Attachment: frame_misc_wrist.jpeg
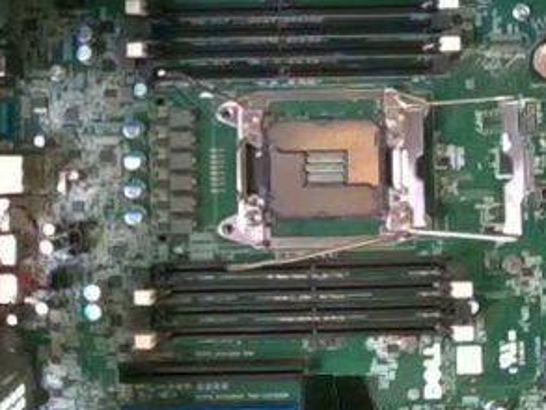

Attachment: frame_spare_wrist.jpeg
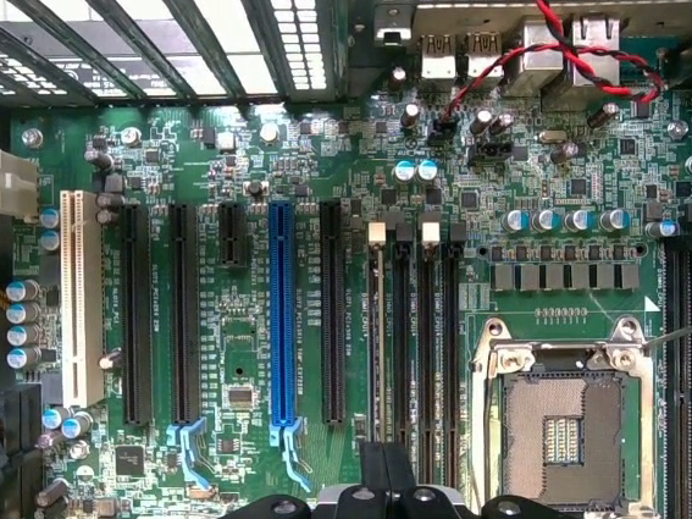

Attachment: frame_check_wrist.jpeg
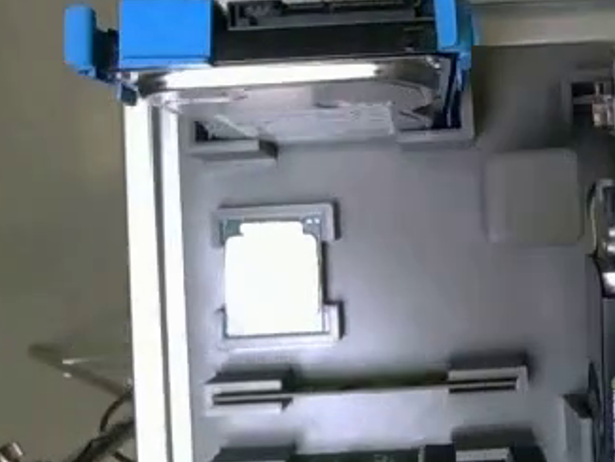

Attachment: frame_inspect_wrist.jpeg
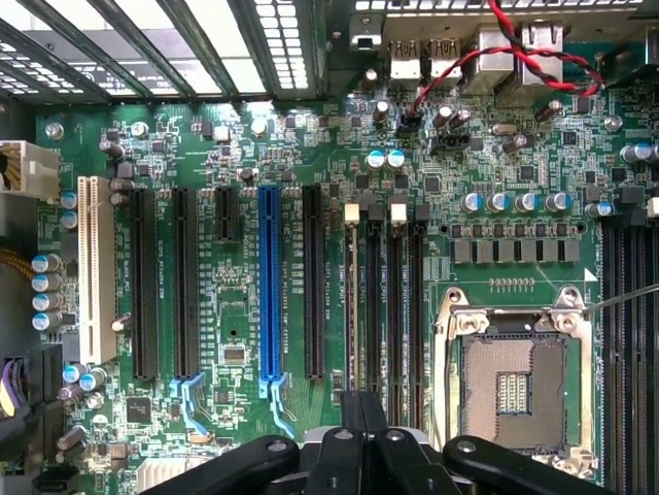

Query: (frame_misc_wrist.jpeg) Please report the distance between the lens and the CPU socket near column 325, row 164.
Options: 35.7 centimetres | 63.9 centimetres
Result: 35.7 centimetres
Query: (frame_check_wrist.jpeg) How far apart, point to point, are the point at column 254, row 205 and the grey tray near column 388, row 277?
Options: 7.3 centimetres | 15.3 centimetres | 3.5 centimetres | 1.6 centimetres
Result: 7.3 centimetres
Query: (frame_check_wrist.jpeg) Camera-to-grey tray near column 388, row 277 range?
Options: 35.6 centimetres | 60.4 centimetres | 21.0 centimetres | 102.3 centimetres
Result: 35.6 centimetres
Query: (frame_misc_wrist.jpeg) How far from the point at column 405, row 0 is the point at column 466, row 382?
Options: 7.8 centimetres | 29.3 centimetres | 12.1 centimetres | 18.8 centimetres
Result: 18.8 centimetres
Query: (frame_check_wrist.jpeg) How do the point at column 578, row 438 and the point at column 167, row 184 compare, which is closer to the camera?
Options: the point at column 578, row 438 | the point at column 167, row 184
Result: the point at column 578, row 438
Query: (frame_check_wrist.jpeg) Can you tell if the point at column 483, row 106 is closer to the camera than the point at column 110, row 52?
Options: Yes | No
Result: No
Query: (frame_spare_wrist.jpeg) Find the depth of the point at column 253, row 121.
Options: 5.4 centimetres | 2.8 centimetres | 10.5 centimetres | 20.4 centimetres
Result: 20.4 centimetres
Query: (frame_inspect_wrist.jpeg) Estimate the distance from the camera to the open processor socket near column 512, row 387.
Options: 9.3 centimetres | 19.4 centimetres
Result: 19.4 centimetres
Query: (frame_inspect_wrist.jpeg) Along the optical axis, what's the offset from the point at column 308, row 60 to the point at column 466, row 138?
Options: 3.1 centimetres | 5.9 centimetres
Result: 3.1 centimetres
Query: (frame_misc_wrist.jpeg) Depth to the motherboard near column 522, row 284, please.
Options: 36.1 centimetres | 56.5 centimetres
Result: 36.1 centimetres
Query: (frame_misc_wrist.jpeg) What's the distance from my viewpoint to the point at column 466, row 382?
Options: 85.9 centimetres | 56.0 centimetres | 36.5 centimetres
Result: 36.5 centimetres
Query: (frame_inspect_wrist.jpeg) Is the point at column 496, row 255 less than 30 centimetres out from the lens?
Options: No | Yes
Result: Yes
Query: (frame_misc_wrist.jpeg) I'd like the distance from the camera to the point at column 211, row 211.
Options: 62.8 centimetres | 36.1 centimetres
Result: 36.1 centimetres
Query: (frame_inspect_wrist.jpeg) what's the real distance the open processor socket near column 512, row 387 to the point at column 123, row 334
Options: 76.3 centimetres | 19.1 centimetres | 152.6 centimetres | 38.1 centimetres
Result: 19.1 centimetres
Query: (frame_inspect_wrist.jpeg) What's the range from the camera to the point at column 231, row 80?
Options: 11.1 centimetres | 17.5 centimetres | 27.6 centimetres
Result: 17.5 centimetres
